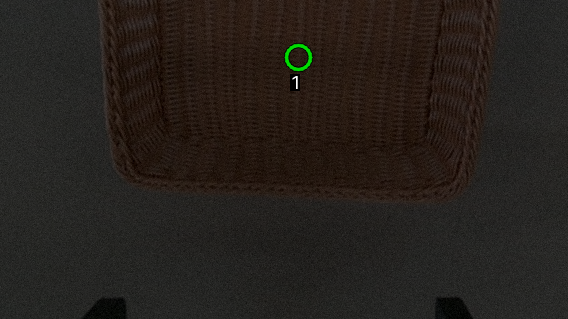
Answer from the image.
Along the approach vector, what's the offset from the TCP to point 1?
0.365 m.
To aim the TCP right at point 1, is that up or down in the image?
Up.
